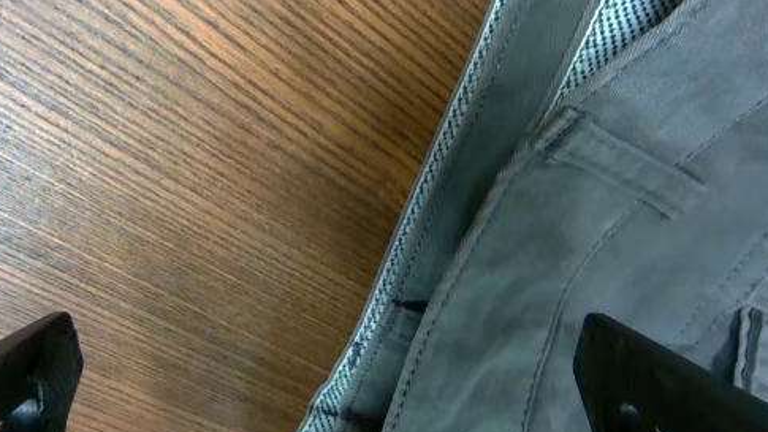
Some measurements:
**How far apart sideways are the gripper tips and the grey cloth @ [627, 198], and in what direction?
A: left: 9.0 centimeters B: right: 9.0 centimeters**
B

**What's the remaining forward stroke to the grey cloth?
A: 13.1 centimeters B: 6.2 centimeters C: 9.0 centimeters D: 18.9 centimeters**
B

